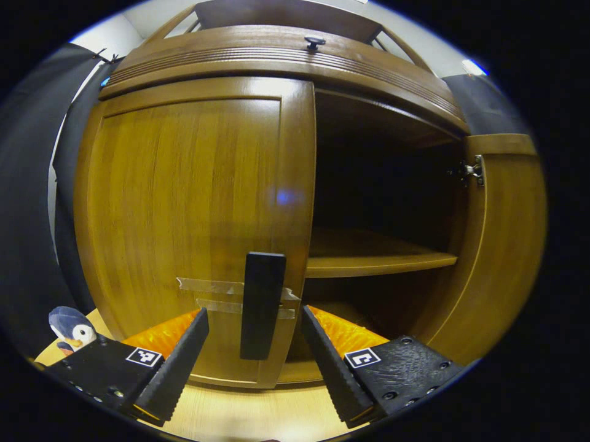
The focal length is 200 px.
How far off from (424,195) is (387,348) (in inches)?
13.64

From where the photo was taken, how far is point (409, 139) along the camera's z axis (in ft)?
0.860

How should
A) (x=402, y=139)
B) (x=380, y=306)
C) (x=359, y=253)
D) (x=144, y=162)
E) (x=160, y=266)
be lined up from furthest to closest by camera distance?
(x=380, y=306) > (x=402, y=139) > (x=359, y=253) > (x=160, y=266) > (x=144, y=162)

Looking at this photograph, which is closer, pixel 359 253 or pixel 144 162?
pixel 144 162

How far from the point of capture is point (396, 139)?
0.276 m

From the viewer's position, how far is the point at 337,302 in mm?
558

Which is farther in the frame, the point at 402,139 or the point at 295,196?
the point at 402,139

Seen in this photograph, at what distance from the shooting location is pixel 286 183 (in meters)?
0.175

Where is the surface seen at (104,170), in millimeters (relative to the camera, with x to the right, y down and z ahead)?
(-193, -63, 124)

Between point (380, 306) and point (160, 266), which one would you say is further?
point (380, 306)

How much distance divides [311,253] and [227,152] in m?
0.153

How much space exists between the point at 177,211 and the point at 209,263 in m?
0.064

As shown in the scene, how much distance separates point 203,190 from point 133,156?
87 millimetres

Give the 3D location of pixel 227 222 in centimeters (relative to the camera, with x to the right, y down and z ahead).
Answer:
(-6.1, 0.2, 16.8)

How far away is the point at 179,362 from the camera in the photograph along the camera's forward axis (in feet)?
0.200

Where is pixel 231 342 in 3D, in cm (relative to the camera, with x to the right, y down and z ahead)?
(-7.2, 17.3, 19.2)

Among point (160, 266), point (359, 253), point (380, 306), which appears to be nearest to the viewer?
point (160, 266)

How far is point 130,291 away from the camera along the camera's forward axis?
155 millimetres

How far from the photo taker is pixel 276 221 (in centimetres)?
17.9

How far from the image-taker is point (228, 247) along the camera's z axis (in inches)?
6.81

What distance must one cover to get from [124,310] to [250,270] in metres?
0.204

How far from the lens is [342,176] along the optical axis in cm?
48.5

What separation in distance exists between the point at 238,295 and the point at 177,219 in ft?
0.350
